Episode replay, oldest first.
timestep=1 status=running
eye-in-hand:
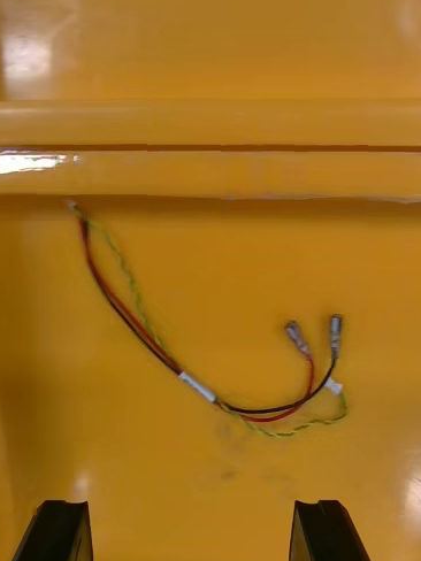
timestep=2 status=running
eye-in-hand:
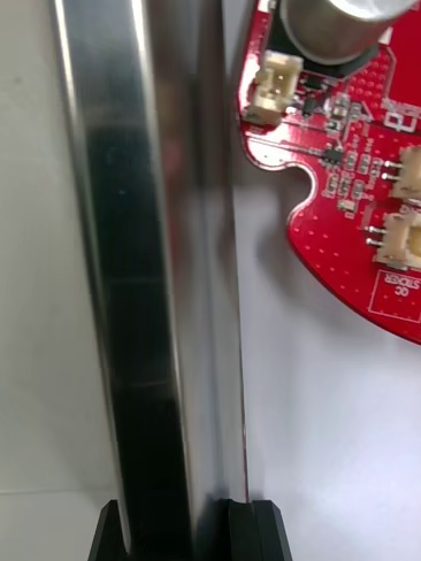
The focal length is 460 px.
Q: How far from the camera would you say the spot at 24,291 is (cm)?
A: Close to 8.9cm.
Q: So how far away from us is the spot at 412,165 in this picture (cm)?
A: The depth is 7.0cm.
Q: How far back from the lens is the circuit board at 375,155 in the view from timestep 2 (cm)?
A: The circuit board at 375,155 in the view from timestep 2 sits about 7.2cm away.
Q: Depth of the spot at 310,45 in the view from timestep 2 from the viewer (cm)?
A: Close to 6.4cm.
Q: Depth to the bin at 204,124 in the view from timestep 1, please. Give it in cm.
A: Around 15.6cm.
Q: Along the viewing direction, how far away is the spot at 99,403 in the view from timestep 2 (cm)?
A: The depth is 9.4cm.
